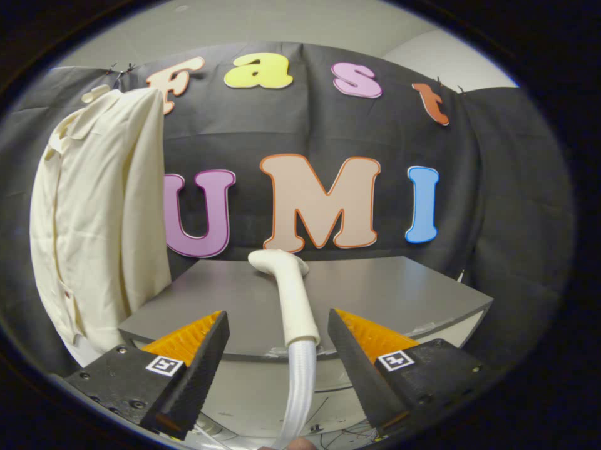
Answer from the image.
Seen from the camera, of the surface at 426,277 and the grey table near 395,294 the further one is the surface at 426,277.
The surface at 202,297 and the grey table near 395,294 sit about 306 millimetres from each other.
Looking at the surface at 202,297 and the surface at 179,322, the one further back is the surface at 202,297.
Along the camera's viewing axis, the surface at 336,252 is 622 millimetres out.
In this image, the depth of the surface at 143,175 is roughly 213 millimetres.
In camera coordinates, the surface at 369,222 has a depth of 614 millimetres.
